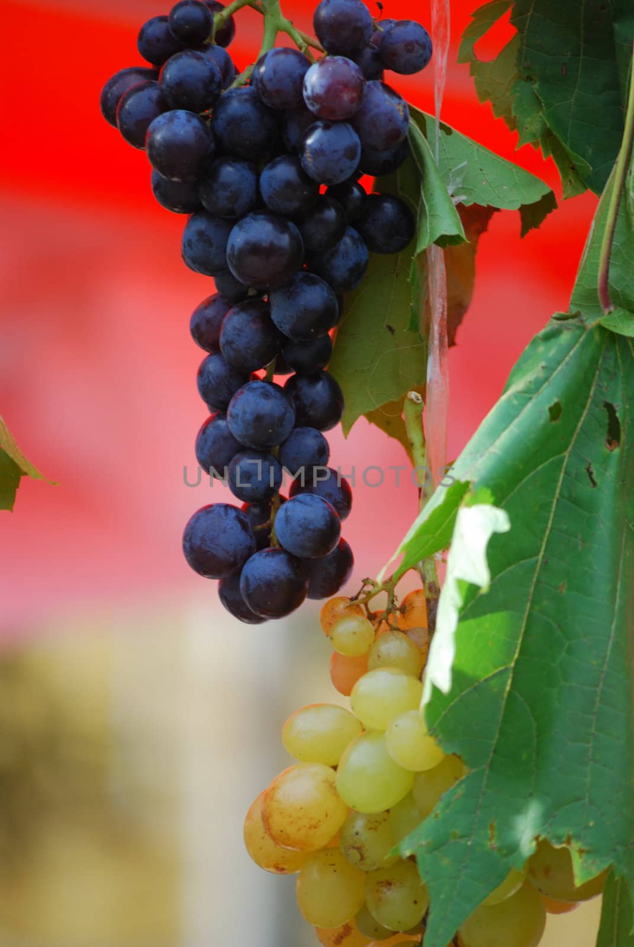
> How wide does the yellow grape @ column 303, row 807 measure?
About 2.0 cm.
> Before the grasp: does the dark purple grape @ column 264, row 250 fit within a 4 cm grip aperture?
Yes.
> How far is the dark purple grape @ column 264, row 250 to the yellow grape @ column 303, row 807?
About 13.3 cm.
